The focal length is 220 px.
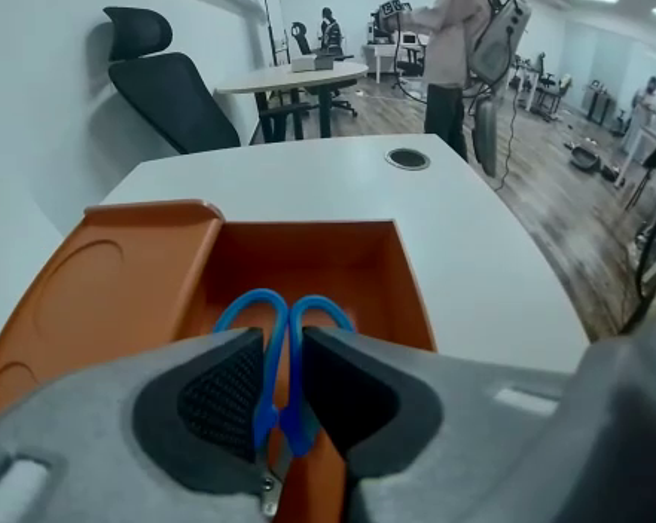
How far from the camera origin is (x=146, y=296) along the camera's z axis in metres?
0.101

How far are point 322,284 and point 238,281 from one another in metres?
0.071

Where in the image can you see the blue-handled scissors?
[284, 318]

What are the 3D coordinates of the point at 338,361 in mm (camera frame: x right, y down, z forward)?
(5, 41, 90)

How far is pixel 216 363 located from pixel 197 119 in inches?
33.04

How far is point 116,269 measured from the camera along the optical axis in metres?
0.106

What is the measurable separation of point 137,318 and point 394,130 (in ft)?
8.351

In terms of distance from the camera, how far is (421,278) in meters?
0.194

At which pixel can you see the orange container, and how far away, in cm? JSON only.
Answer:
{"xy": [322, 254], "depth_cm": 17.6}

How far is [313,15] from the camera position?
2370mm

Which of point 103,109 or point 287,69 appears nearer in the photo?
point 103,109

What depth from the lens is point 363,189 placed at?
0.878ft

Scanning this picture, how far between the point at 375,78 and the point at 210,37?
3705mm

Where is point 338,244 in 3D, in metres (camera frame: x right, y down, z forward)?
(0.008, -0.012, 0.168)

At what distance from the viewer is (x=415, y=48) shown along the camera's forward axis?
2747 millimetres

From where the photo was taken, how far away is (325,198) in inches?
10.15

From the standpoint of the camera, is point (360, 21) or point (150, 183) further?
point (360, 21)

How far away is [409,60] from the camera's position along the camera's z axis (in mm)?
2835
